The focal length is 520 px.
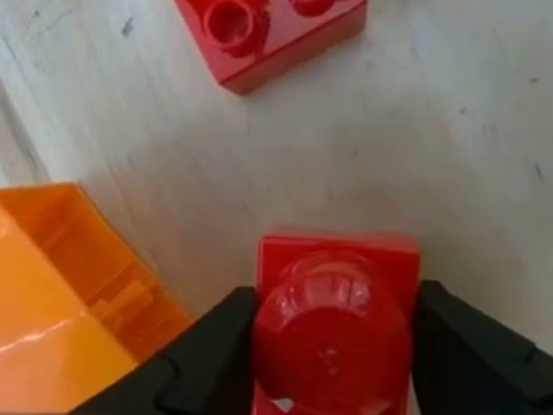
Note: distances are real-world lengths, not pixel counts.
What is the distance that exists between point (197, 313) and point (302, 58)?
2.46 inches

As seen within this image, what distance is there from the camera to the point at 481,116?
4.33 inches

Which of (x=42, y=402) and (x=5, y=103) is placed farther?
(x=5, y=103)

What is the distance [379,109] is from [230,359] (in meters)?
0.064

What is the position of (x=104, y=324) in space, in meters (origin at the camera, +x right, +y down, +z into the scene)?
(-0.031, 0.021, 0.095)

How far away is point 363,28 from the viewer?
10.9 cm

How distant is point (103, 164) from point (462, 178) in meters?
0.082

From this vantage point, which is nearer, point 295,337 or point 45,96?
point 295,337

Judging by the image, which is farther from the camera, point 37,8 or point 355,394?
point 37,8

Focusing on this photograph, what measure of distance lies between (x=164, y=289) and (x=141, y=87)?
47 mm

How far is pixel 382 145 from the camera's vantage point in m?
0.113

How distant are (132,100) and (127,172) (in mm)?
17

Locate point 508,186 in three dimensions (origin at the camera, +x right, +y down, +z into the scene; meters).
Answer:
(0.050, -0.004, 0.111)

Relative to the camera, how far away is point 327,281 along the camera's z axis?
8.4 cm

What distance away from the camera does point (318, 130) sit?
0.115 metres

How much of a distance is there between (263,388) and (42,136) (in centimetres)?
8.0

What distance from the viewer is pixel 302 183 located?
0.117 meters

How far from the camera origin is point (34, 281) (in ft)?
0.311

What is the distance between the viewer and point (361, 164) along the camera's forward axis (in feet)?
0.375

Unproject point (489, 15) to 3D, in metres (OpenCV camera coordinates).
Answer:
(0.044, -0.040, 0.108)

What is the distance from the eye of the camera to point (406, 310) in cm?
9.4
